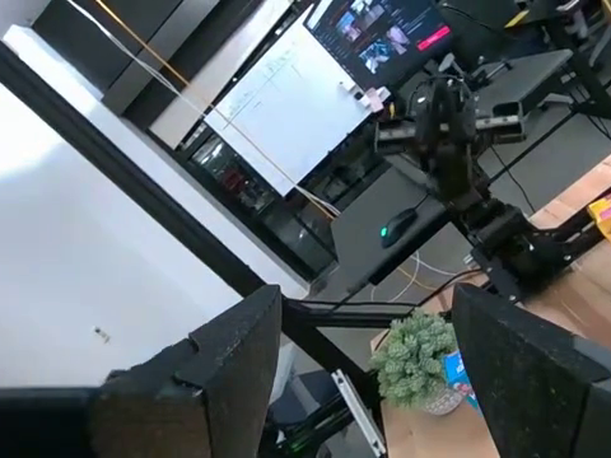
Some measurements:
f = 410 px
> closer one? the spot at pixel (354, 208) / the spot at pixel (178, 102)
(a) the spot at pixel (178, 102)
(b) the spot at pixel (354, 208)
b
> How far into the scene is the spot at pixel (233, 233), counting from the camera?
(a) 16.66 meters
(b) 1.91 meters
(c) 8.09 meters
(d) 3.93 meters
d
> please estimate depth for the spot at pixel (582, 64)
(a) 2.57 meters
(b) 1.37 meters
a
> Tell me how far into the scene the spot at pixel (393, 182) sits, measured from the camera.
(a) 0.69 meters
(b) 1.47 meters
b
